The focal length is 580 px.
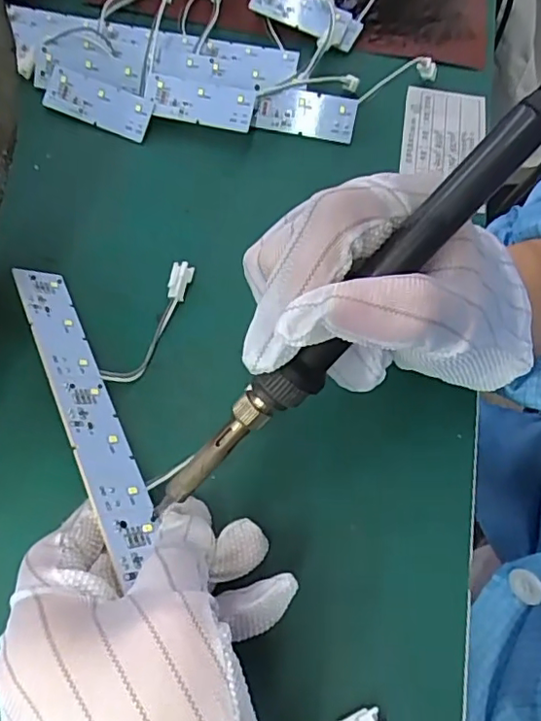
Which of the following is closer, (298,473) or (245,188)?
(298,473)

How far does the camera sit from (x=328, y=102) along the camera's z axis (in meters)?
0.34

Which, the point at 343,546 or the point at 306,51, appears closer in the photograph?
the point at 343,546

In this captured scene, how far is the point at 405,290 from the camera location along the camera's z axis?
0.553 ft

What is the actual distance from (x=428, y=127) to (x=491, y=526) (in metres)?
0.26

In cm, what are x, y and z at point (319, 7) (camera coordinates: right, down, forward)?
(3.3, -23.4, 38.0)

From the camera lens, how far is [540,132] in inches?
6.44

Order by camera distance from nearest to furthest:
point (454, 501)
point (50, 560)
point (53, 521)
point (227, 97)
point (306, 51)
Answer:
point (50, 560) < point (53, 521) < point (454, 501) < point (227, 97) < point (306, 51)

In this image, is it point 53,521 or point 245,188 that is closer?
point 53,521

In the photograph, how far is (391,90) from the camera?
1.166ft

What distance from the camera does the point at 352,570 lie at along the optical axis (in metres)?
0.23

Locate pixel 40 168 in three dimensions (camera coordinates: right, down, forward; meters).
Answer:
(-0.130, -0.109, 0.326)

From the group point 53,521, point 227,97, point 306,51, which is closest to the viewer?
point 53,521

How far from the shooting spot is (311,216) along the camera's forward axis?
17.3cm

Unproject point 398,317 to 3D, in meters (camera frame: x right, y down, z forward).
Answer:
(0.037, -0.013, 0.167)

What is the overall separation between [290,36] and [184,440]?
293 millimetres

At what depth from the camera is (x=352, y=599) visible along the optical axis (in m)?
0.23

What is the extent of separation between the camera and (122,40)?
361 millimetres

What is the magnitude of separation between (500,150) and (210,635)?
6.33 inches

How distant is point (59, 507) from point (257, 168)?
0.713 feet

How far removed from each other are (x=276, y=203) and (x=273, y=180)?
1.4cm

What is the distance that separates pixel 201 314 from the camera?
0.959 ft

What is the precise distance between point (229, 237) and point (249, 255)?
0.10m
